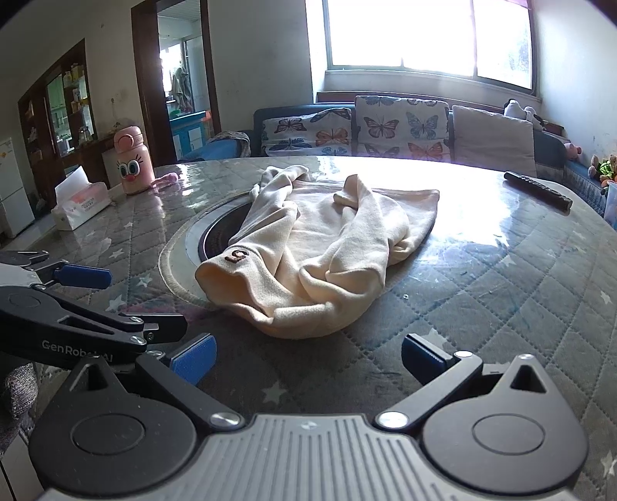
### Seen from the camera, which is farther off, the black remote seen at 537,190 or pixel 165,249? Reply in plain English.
Seen from the camera, of the black remote seen at 537,190 and pixel 165,249 the further one is the black remote seen at 537,190.

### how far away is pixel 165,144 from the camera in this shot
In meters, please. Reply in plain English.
The distance from the camera to pixel 165,144 is 2.477 meters.

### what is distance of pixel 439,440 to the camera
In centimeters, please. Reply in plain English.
In this image, the depth of pixel 439,440 is roughly 4.6 centimeters.

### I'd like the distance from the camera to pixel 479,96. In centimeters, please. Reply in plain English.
Pixel 479,96 is at a depth of 192.2 centimeters.

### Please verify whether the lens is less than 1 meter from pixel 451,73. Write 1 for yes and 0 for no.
0

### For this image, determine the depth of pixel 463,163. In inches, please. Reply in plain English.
Pixel 463,163 appears at a camera distance of 61.6 inches.

